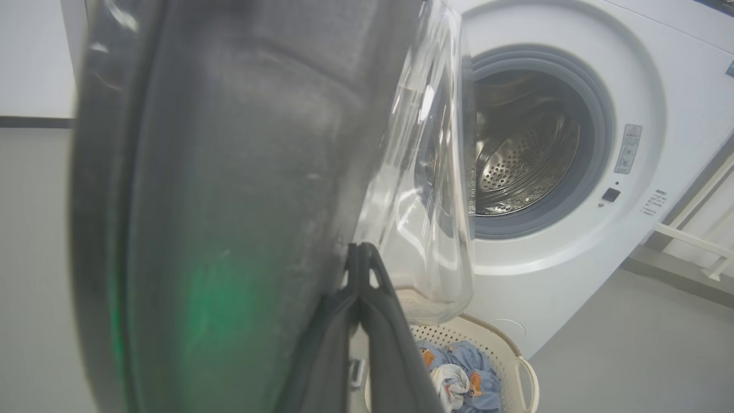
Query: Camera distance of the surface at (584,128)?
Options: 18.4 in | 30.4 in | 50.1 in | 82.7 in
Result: 18.4 in
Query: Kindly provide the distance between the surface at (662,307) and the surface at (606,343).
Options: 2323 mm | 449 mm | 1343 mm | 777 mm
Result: 449 mm
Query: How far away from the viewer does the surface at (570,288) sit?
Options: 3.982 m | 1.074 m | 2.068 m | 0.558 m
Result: 0.558 m
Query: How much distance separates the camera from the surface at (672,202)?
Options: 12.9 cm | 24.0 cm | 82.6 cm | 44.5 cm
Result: 44.5 cm
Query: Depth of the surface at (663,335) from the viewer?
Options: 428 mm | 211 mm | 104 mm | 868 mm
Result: 868 mm
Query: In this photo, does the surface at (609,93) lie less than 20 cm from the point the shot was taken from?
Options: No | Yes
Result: No
